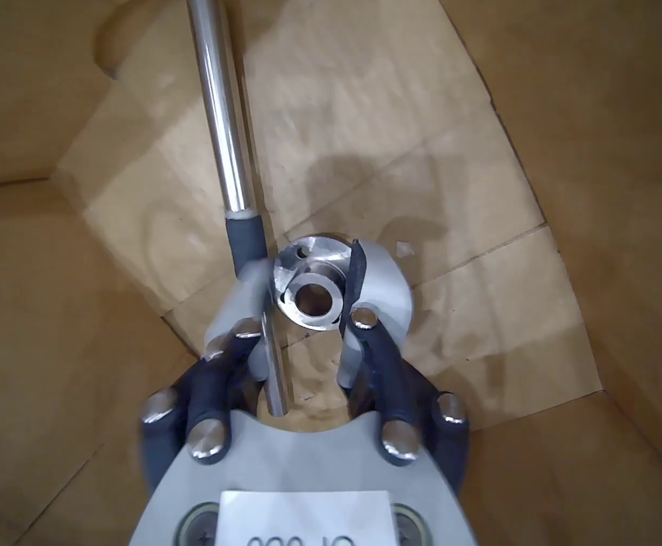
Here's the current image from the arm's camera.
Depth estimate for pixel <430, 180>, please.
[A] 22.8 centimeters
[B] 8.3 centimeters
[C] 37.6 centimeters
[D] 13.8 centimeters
C
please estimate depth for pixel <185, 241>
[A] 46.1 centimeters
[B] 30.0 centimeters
A
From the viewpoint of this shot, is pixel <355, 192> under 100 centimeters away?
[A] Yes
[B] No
A
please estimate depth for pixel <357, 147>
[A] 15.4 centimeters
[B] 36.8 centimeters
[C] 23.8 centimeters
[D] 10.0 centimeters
B
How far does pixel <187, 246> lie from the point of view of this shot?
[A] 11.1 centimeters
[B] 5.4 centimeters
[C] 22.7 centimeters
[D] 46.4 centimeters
D
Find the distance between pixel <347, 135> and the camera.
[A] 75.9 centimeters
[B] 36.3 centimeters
B
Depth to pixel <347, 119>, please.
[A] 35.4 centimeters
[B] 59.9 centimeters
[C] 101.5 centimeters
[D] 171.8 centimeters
A
